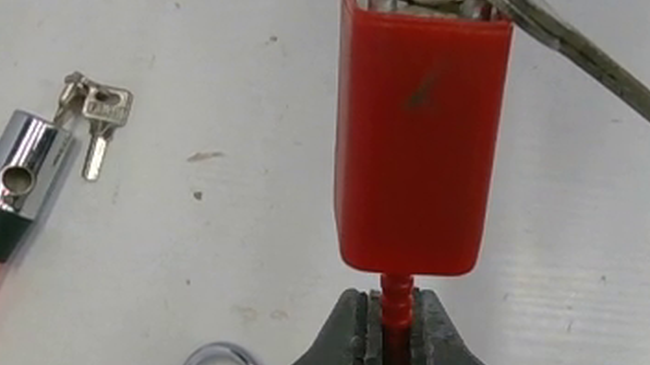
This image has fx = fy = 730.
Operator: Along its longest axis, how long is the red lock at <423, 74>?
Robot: 3.0cm
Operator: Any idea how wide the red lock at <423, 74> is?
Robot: 1.7cm
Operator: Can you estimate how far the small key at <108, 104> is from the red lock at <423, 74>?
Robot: 26.2cm
